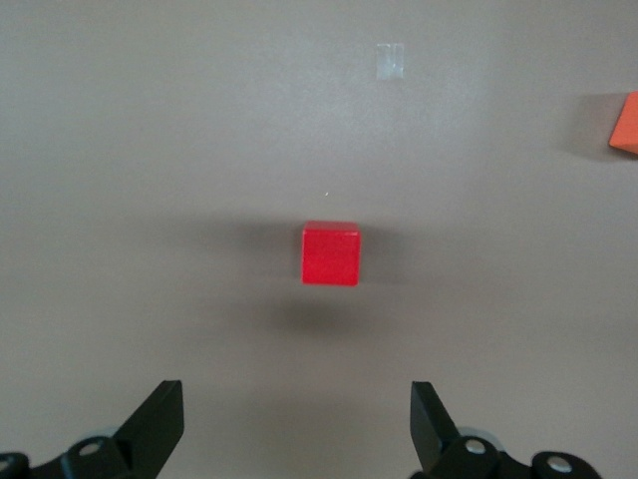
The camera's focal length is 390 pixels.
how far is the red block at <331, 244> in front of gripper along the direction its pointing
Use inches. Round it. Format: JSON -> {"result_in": 7}
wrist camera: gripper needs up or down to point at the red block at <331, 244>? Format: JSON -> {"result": "up"}
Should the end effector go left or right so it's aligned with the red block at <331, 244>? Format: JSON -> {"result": "right"}
